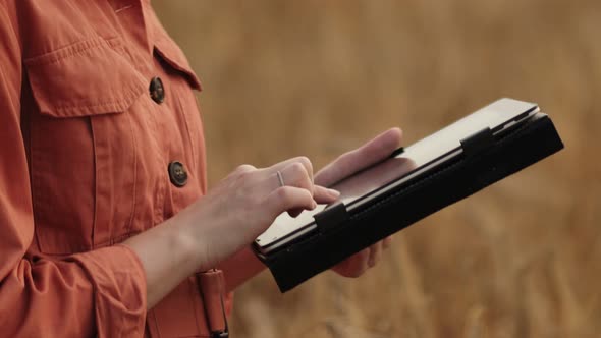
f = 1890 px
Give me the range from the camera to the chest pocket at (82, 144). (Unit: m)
About 1.37 m.
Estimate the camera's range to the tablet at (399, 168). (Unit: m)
About 1.48 m.
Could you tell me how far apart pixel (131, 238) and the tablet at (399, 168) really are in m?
About 0.22 m.
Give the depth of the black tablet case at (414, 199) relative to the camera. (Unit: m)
About 1.42 m.
